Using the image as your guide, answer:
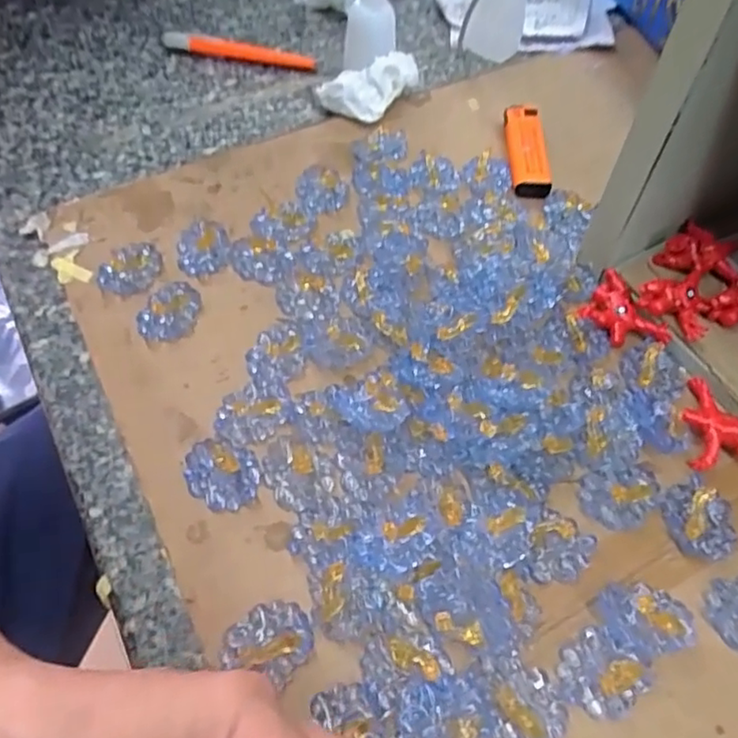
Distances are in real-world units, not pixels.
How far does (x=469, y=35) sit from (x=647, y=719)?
45.7 cm

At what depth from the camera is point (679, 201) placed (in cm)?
34.2

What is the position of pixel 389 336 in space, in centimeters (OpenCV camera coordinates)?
(1.1, -1.7, 32.8)

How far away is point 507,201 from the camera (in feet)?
1.288

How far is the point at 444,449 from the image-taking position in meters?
0.297

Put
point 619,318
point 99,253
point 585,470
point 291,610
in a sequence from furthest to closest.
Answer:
point 99,253 > point 619,318 > point 585,470 > point 291,610

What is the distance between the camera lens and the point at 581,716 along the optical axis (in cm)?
23.7

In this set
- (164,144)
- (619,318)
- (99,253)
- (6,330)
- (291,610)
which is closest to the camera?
(291,610)

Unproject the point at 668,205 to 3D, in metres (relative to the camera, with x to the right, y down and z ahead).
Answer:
(0.161, -0.088, 0.338)

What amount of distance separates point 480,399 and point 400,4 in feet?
1.336

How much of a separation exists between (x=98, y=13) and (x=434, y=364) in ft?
1.424

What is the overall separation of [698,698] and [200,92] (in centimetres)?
47.5

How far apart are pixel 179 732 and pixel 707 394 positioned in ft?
0.916

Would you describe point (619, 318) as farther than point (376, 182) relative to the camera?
No

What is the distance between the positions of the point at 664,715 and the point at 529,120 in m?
0.357

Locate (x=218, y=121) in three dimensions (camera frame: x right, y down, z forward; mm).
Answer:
(-108, -178, 451)

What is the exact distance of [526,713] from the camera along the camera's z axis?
0.233 meters

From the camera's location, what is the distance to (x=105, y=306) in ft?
1.148

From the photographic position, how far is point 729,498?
0.291m

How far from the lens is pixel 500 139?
1.442 ft

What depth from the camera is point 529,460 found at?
0.289 m

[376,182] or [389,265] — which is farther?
[376,182]

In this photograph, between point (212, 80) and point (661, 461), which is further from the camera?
point (212, 80)
